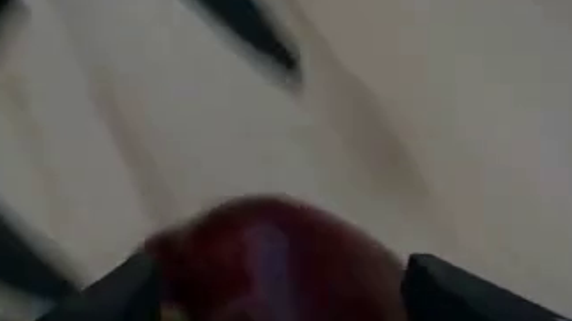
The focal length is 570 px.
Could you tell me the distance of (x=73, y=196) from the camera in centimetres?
36.5

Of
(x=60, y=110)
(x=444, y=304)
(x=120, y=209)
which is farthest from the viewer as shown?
(x=60, y=110)

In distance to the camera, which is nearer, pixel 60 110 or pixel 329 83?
pixel 329 83

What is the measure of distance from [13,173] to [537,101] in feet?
1.08

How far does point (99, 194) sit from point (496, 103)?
0.774 feet

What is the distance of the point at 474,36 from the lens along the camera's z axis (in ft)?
1.00

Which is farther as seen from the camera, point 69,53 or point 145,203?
point 69,53

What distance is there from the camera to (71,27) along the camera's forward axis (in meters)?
0.40

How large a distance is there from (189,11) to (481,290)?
1.036ft

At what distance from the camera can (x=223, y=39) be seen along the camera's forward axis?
1.166 ft

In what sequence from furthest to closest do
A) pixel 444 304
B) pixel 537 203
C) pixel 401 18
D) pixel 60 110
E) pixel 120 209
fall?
pixel 60 110, pixel 120 209, pixel 401 18, pixel 537 203, pixel 444 304

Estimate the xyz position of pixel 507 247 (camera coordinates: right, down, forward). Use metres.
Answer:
(0.101, 0.040, 0.274)

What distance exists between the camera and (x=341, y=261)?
0.349 ft

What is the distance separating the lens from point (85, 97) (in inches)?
15.04

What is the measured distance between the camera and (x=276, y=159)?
0.32 metres

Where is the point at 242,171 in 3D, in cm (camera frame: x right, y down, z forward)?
(-2.5, 0.7, 32.9)

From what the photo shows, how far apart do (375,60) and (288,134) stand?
0.06m

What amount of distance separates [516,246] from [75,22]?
31.8 centimetres

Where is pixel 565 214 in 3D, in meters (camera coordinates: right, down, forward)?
(0.125, 0.024, 0.270)

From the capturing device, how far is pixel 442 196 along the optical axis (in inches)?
11.39

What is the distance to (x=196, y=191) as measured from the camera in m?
0.34

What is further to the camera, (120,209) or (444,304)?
(120,209)

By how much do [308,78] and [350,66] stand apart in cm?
2.4
